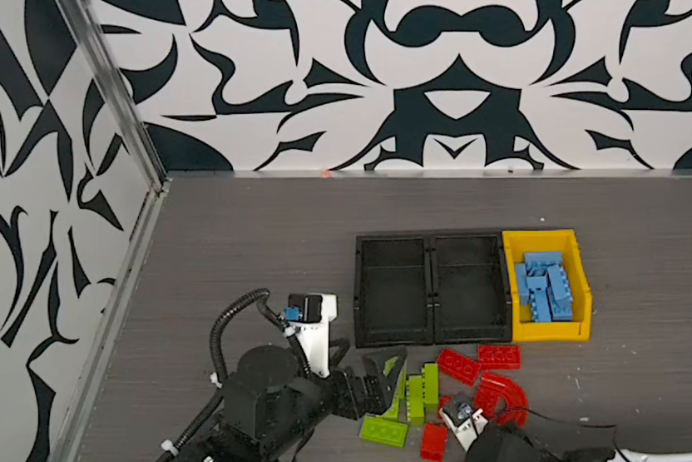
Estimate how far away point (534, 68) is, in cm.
111.0
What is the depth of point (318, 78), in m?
1.113
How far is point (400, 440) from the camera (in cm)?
89.7
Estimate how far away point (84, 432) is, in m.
0.927
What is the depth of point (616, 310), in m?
1.047
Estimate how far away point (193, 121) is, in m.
1.179
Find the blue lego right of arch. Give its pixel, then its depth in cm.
(561, 307), 102.4 cm
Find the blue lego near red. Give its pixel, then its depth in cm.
(557, 284), 101.6 cm
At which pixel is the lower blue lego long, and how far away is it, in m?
(533, 285), 1.029 m
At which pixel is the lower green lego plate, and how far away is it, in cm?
(378, 430), 90.7 cm
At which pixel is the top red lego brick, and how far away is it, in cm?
(490, 357), 97.3 cm
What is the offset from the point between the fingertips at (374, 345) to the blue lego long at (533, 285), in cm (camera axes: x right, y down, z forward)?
23.9, -6.0, 23.9
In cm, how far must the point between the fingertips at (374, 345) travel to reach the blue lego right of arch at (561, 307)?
36.8
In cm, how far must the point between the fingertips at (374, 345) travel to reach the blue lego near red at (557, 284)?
36.2
